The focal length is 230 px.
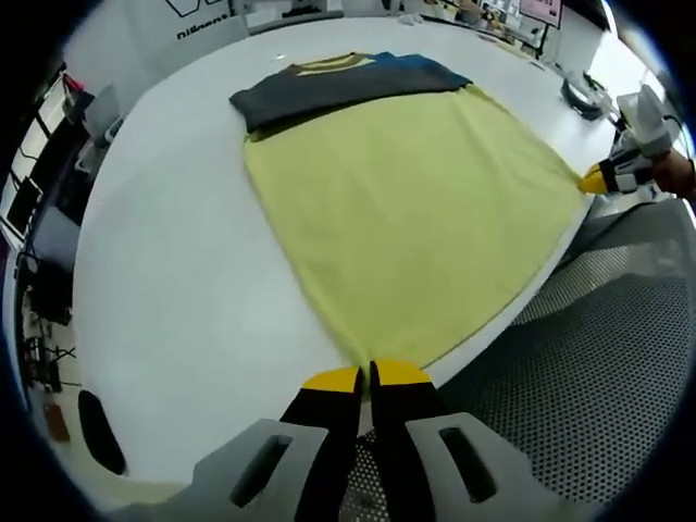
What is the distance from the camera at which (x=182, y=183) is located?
0.594ft

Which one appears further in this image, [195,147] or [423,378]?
[195,147]

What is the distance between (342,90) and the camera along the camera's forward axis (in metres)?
0.223

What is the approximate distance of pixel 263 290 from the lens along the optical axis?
5.49 inches

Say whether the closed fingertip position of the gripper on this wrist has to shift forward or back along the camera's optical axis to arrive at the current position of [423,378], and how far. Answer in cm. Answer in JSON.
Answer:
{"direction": "back", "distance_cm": 3.6}

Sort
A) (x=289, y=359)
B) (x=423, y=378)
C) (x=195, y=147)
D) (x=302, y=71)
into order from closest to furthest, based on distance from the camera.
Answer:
(x=423, y=378) < (x=289, y=359) < (x=195, y=147) < (x=302, y=71)

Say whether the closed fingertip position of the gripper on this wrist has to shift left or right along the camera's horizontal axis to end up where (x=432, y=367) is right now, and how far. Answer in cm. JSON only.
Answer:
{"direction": "right", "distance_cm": 5.0}

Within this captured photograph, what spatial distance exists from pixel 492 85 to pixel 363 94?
0.291 m

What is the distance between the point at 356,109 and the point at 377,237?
0.163m

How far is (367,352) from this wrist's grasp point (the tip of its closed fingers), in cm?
1.1

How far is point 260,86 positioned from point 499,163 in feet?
1.067

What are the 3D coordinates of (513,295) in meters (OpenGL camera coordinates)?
(0.117, -0.025, -0.138)

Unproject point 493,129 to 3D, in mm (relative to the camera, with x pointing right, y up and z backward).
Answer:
(170, 160, -210)

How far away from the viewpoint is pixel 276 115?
19.2 centimetres

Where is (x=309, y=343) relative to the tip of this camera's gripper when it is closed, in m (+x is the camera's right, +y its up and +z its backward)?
(-0.023, 0.003, -0.003)

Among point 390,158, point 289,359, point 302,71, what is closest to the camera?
point 289,359

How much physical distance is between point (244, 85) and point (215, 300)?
0.355 meters

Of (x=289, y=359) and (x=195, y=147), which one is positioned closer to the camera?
(x=289, y=359)

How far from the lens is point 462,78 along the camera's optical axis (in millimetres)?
254

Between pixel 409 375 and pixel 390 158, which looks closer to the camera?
pixel 409 375

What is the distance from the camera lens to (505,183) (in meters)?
0.175

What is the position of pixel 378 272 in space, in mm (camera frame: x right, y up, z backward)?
(16, -7, -144)

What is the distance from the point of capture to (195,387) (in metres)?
0.113

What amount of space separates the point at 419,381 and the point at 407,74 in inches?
14.74

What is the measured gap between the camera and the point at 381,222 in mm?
157

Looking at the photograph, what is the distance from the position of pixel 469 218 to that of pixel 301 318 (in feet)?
0.458

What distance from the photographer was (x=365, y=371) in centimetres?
11.9
